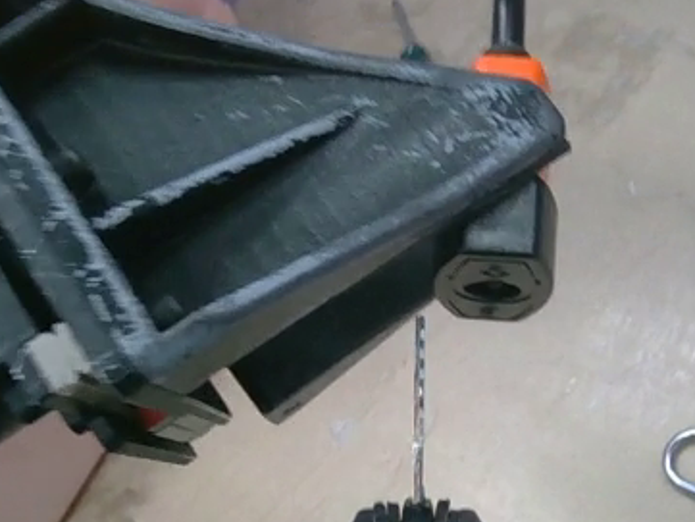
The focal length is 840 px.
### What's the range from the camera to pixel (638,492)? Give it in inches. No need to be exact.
15 in

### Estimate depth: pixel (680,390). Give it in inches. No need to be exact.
15 in

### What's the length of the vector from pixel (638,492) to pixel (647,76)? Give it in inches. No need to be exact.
10 in

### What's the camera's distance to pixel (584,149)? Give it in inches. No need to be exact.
19 in

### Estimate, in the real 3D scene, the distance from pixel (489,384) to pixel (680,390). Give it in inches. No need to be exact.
4 in

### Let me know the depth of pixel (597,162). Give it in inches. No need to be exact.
19 in

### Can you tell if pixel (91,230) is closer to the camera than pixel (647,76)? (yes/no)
yes

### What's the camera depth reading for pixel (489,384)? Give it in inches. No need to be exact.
17 in

